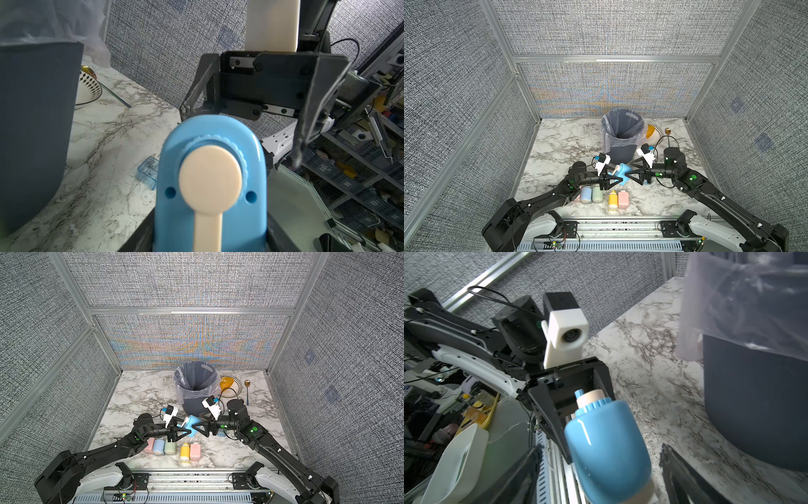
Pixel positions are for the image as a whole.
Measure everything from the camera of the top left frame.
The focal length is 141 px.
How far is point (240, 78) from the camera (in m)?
0.150
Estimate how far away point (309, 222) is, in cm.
52.0
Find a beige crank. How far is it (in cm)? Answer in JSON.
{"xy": [210, 174], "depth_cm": 5.5}
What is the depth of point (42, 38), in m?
0.088
